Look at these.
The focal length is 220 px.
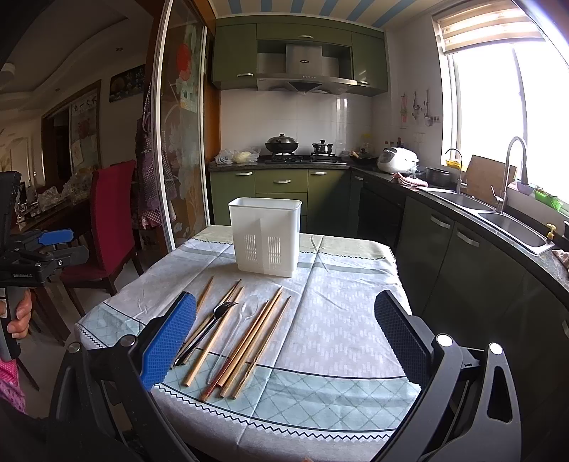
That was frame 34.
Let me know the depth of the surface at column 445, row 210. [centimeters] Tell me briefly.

Roughly 74.7 cm.

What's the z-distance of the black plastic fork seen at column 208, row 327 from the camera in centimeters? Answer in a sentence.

The black plastic fork seen at column 208, row 327 sits about 32.8 cm away.

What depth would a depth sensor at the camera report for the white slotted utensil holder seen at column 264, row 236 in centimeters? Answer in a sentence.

It's roughly 43.3 cm from the lens.

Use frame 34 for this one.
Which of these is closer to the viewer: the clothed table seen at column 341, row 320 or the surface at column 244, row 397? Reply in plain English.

The surface at column 244, row 397, by the look of it.

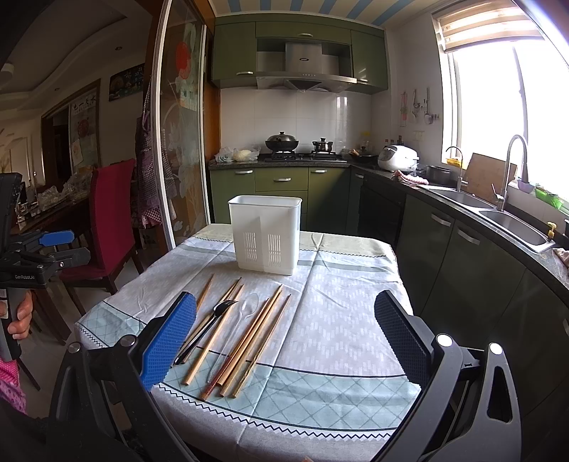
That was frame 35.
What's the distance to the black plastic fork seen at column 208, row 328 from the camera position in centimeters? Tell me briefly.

Maybe 31.7 cm.

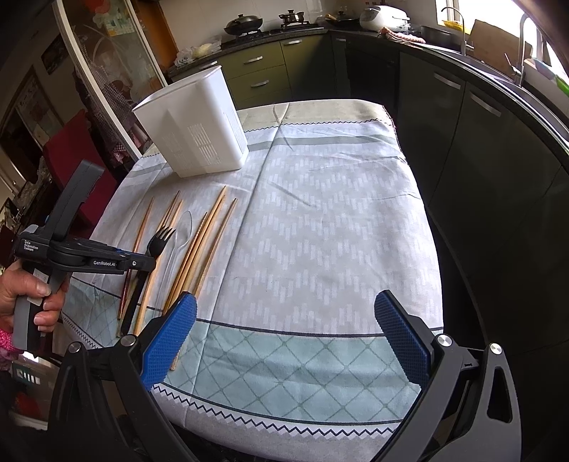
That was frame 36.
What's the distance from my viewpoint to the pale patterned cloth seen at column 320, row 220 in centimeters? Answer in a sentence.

The camera is 23.9 cm from the pale patterned cloth seen at column 320, row 220.

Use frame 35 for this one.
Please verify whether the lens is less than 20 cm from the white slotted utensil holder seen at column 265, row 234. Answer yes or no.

No

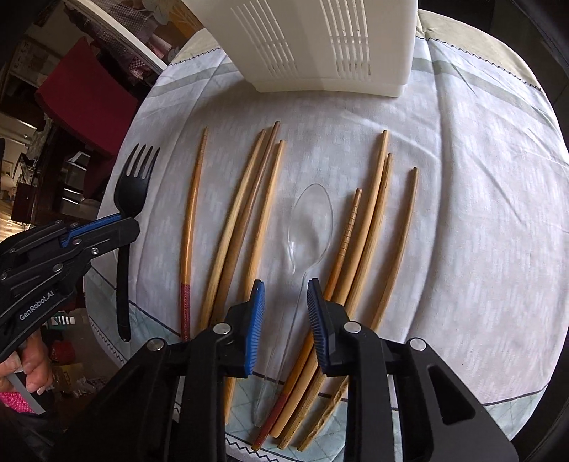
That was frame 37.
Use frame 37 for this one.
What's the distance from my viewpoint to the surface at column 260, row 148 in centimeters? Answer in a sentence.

It's 15.9 cm away.

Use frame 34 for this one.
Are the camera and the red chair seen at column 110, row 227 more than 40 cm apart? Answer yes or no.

Yes

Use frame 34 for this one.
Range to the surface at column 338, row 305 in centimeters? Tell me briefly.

Somewhere near 38.1 cm.

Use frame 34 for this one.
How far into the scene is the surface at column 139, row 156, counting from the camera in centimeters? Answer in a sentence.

The surface at column 139, row 156 sits about 106.6 cm away.

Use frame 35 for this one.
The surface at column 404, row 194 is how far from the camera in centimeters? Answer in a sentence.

The depth is 106.7 cm.

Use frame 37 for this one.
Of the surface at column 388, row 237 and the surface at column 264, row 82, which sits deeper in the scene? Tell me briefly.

The surface at column 264, row 82.

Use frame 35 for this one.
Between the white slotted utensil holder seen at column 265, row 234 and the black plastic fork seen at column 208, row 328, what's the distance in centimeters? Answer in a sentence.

I'd say 21.0 cm.

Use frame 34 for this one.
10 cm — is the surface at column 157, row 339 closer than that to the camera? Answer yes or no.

Yes

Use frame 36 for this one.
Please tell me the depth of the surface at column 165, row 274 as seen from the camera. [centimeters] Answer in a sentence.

It's about 24.7 cm away.

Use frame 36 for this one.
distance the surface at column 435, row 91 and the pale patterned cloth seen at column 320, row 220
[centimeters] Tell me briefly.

Around 79.4 cm.

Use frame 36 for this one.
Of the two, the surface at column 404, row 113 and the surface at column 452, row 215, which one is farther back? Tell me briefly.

The surface at column 404, row 113, I'd say.

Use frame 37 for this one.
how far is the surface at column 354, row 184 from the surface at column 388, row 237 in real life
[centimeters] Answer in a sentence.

That's roughly 4.0 cm.

